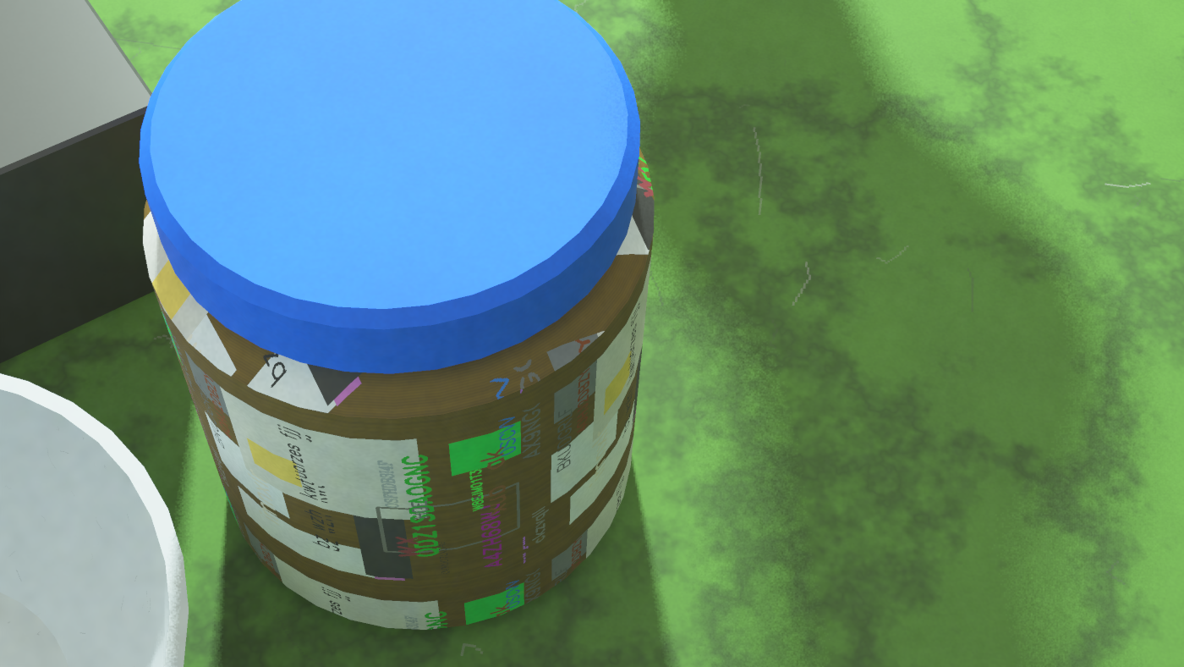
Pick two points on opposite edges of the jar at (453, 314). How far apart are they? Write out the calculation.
Physical span ≈ 7.5 cm
Endpoints: (163, 314), (644, 314)
Span in pixels = 644 − 163 = 481 px
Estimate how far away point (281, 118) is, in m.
0.225
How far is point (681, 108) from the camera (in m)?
0.366
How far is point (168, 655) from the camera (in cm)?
24.1
